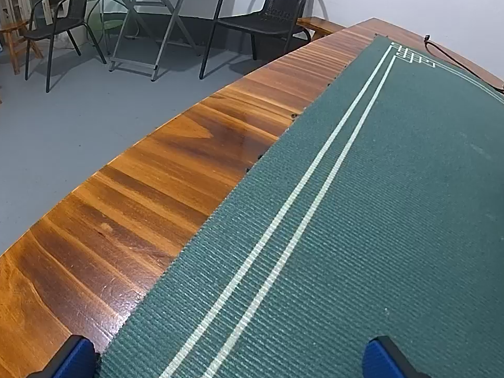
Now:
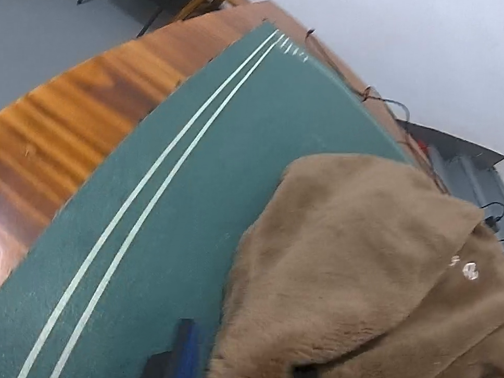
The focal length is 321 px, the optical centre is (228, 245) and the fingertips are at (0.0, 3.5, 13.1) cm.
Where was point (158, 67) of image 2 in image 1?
[265, 107]
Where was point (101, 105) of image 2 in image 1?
[197, 161]
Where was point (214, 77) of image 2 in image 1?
[338, 101]
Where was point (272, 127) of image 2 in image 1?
[418, 143]
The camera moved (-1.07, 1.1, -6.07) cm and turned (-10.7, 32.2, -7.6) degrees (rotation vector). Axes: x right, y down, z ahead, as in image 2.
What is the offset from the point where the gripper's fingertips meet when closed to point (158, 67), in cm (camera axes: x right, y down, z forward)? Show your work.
Match in image 1: (265, 107)
Lens distortion: too large to triangulate
Estimated depth ≈ 23.6 cm
Right of the camera ≈ -5.9 cm
Down from the camera ≈ -15.0 cm
From the fingertips = (right, down, depth) − fingertips = (-5.9, -15.0, 23.6) − (0.0, 3.5, 13.1) = (-5.9, -18.5, 10.5) cm
Between the fingers? no
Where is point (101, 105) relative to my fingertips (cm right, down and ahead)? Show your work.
Match in image 1: (197, 161)
Lens distortion: too large to triangulate
Estimated depth ≈ 18.7 cm
Right of the camera ≈ -8.4 cm
Down from the camera ≈ -9.3 cm
From the fingertips = (right, down, depth) − fingertips = (-8.4, -9.3, 18.7) − (0.0, 3.5, 13.1) = (-8.4, -12.8, 5.6) cm
Between the fingers? no
